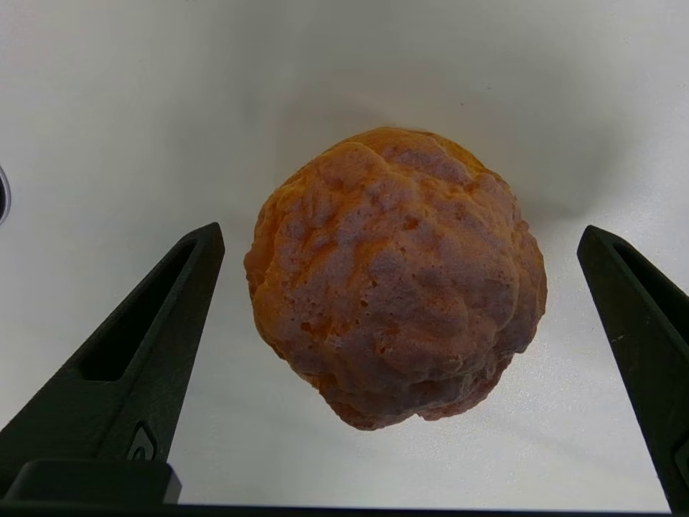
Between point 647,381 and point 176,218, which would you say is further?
point 176,218

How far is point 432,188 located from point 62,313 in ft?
0.48

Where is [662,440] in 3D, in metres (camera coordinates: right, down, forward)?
(0.057, 0.033, 0.081)

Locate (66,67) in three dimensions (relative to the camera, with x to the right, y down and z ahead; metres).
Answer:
(-0.077, -0.053, 0.130)

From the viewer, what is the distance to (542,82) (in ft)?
0.39

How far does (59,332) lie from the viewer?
0.17 metres

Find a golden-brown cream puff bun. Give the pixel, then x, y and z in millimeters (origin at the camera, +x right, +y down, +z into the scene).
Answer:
(395,276), at (9, 3, 84)

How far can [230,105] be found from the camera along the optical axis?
0.13m

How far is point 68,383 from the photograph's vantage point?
0.07m

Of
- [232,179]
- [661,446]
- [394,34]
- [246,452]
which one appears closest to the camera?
[661,446]

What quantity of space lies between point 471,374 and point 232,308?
9.2 cm

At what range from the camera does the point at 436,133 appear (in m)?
0.13

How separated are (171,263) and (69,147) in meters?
0.07

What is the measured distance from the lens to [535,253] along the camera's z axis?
104 mm

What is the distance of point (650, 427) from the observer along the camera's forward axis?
8.4cm

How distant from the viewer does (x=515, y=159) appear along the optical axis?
128 mm

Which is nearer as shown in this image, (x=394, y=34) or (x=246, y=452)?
(x=394, y=34)
